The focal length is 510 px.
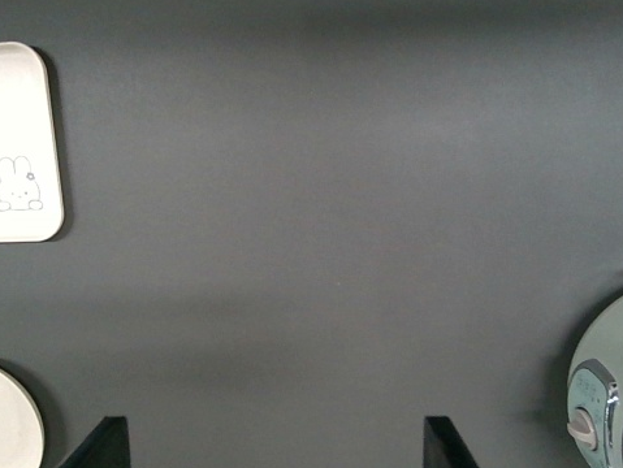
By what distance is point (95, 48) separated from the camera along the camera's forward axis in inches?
21.91

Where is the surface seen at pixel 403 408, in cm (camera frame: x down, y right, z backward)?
(20.6, 10.8, -58.5)

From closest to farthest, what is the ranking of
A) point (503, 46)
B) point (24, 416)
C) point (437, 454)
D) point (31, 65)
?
point (437, 454)
point (503, 46)
point (31, 65)
point (24, 416)

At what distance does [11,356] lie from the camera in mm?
616

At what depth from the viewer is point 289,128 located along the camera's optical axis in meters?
0.551

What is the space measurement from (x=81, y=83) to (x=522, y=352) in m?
0.581

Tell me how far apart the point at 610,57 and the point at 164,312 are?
0.552 m

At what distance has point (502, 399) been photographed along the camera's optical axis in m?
0.574

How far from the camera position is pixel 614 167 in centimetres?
53.1

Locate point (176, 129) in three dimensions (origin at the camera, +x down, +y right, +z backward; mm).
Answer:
(-116, -151, -561)

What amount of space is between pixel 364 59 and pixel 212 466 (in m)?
0.514

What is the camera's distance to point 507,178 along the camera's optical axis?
0.540m

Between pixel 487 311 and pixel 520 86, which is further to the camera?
pixel 487 311

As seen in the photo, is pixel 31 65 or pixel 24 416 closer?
pixel 31 65

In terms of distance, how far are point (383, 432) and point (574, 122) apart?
1.319ft

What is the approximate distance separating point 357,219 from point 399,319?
0.124 meters

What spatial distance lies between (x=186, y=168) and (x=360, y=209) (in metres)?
0.200

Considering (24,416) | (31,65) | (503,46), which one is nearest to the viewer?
(503,46)

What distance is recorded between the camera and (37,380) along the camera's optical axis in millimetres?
618

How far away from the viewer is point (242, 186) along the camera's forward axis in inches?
22.19

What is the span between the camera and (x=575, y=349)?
1.838ft

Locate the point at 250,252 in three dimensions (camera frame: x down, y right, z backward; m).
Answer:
(0.022, -0.070, -0.573)

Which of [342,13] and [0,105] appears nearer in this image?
[342,13]
